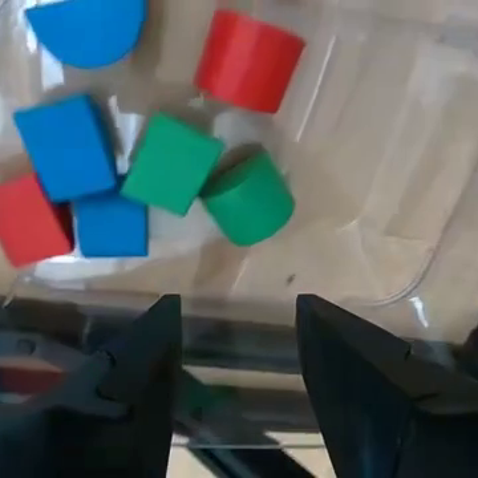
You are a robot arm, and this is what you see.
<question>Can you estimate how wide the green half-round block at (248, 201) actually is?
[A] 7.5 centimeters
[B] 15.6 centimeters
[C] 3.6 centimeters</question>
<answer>[C] 3.6 centimeters</answer>
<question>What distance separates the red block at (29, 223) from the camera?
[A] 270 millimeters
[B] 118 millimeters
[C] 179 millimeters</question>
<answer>[C] 179 millimeters</answer>
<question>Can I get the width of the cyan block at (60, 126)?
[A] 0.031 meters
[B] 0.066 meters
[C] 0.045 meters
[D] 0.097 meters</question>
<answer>[A] 0.031 meters</answer>
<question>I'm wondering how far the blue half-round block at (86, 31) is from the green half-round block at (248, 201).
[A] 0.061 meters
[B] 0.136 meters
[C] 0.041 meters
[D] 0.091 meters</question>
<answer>[D] 0.091 meters</answer>
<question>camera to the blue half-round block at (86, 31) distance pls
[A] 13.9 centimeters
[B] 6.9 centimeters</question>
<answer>[A] 13.9 centimeters</answer>
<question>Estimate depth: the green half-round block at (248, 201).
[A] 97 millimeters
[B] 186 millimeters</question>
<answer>[B] 186 millimeters</answer>
